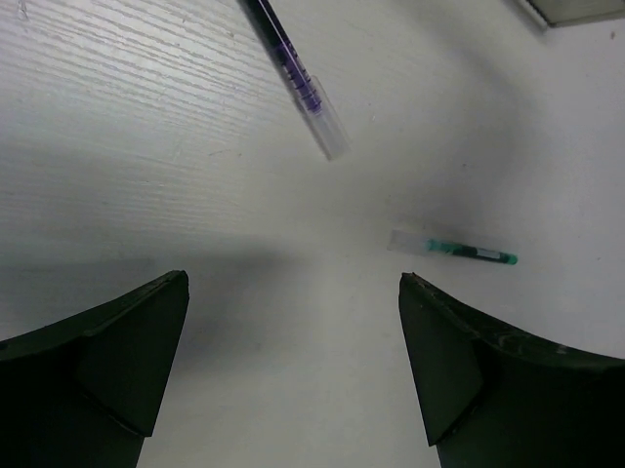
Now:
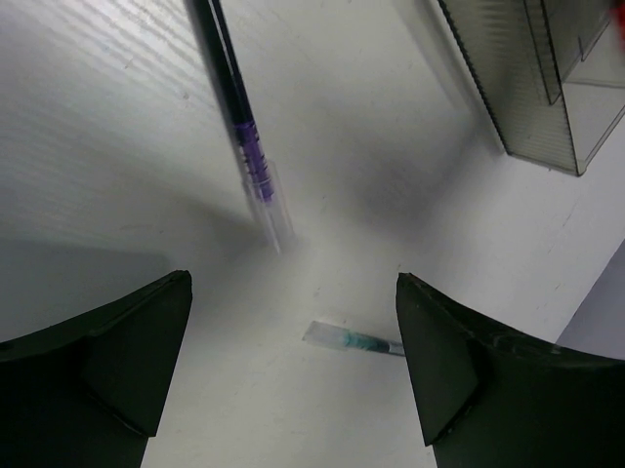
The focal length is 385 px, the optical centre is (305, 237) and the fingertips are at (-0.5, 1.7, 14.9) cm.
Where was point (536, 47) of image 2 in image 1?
out of view
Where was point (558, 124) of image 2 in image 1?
out of view
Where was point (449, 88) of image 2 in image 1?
out of view
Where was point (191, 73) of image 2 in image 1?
[231, 14]
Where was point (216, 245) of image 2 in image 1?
[286, 160]
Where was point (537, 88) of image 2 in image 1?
out of view
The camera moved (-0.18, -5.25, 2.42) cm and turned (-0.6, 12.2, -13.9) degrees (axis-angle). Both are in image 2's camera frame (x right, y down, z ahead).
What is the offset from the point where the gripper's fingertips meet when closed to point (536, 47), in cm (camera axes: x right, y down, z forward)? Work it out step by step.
Same point in image 1: out of view, so can't triangulate
Depth by eye ≈ 16.7 cm
Right of the camera ≈ 10.2 cm
Down from the camera ≈ -8.4 cm
Offset = (right, down, depth) - fingertips = (10.2, -8.4, 16.7) - (-0.5, 1.7, 14.9) = (10.7, -10.1, 1.8) cm
Between the fingers? no
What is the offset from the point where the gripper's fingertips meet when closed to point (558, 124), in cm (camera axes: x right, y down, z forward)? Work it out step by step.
Same point in image 1: out of view, so can't triangulate
Depth by eye ≈ 20.7 cm
Right of the camera ≈ 13.8 cm
Down from the camera ≈ -6.2 cm
Offset = (right, down, depth) - fingertips = (13.8, -6.2, 20.7) - (-0.5, 1.7, 14.9) = (14.3, -7.9, 5.8) cm
Between the fingers? no
